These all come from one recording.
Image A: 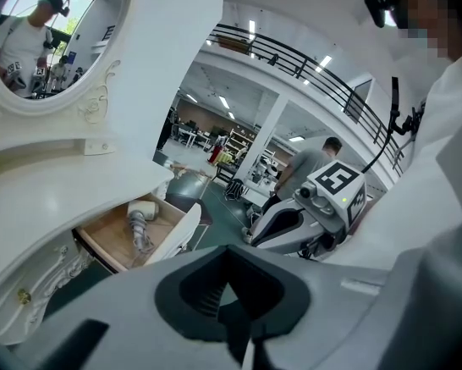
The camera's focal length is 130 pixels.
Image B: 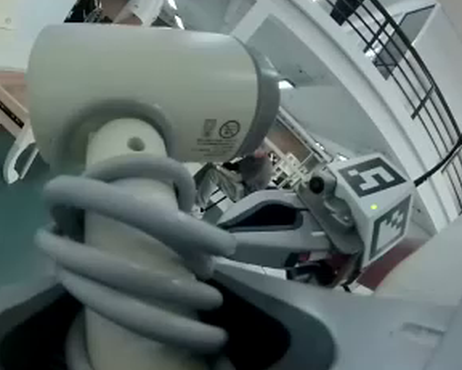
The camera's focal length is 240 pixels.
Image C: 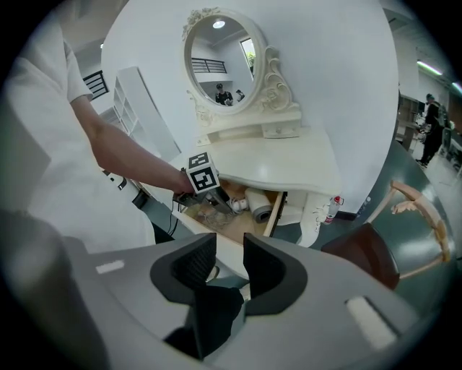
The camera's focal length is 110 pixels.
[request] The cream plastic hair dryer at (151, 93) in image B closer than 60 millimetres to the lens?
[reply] no
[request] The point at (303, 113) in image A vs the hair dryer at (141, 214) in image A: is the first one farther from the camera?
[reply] yes
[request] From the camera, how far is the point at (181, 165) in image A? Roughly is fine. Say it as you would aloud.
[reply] one thousand sixty-four millimetres
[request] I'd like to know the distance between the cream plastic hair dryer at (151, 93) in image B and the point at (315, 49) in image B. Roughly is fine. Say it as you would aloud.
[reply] four thousand eighty-five millimetres
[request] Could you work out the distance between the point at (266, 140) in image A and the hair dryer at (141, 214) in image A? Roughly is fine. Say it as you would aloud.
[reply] two thousand nine hundred seventy-three millimetres
